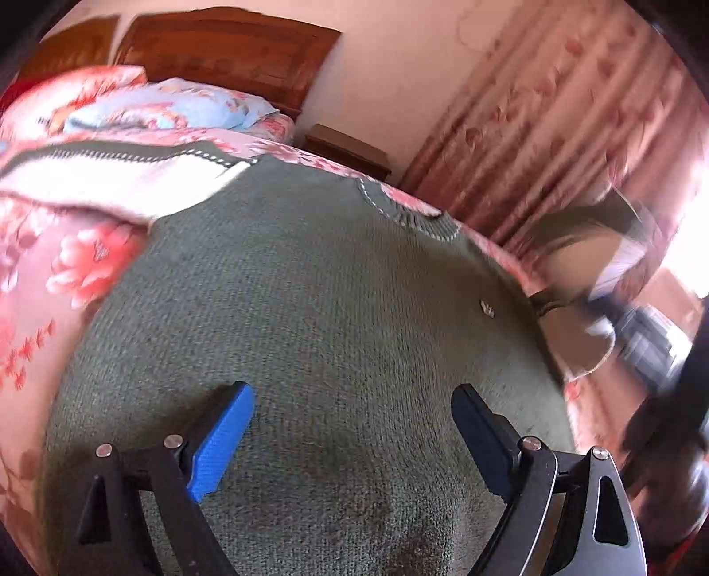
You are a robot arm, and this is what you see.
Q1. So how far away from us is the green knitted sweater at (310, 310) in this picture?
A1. Approximately 6.2 inches.

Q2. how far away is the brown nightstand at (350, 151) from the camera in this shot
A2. About 47.1 inches from the camera.

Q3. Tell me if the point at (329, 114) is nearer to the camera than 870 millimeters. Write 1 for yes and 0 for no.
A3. 0

